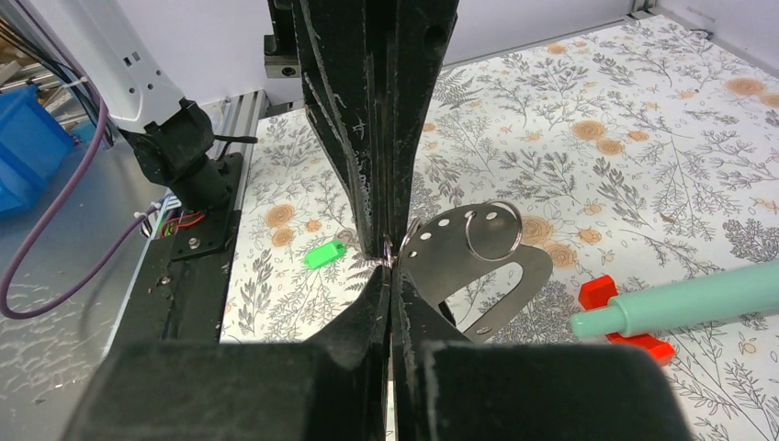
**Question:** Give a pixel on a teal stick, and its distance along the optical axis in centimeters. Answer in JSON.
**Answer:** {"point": [679, 299], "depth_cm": 29.7}

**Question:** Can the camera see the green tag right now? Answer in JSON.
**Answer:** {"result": true}

